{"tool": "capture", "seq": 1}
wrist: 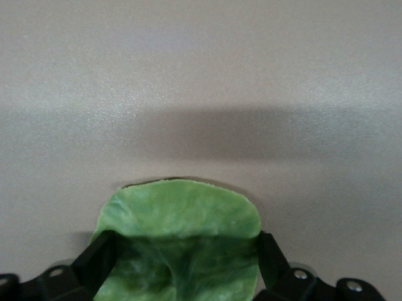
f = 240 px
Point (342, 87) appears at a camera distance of 13.9 centimetres.
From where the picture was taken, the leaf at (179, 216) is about 14.0 centimetres away.
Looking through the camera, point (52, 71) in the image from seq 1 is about 13.3 centimetres away.
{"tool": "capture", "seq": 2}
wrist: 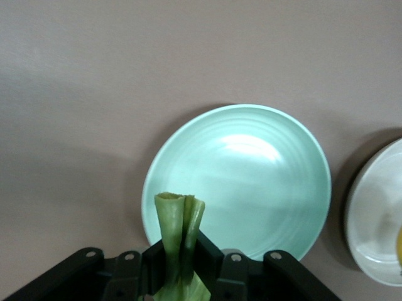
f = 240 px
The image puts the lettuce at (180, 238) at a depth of 13.1 centimetres.
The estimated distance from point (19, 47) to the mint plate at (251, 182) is 25.1 centimetres.
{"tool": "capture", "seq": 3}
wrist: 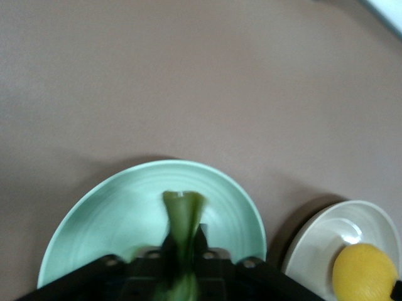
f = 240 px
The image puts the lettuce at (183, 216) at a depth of 14.0 centimetres.
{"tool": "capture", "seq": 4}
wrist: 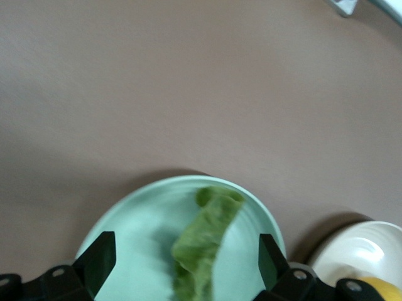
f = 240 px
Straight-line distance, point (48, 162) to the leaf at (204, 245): 15.4 centimetres.
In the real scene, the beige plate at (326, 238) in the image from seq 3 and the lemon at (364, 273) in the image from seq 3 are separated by 4.8 centimetres, point to point.
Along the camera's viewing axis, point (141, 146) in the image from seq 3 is 22.2 centimetres out.
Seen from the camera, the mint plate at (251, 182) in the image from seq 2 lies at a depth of 26.2 centimetres.
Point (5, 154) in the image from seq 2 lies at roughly 22.3 centimetres from the camera.
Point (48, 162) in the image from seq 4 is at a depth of 20.2 centimetres.
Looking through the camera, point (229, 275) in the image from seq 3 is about 11.0 centimetres away.
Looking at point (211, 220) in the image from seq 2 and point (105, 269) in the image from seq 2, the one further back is point (211, 220) in the image from seq 2.
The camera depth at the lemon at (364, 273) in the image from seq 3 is 25.5 centimetres.
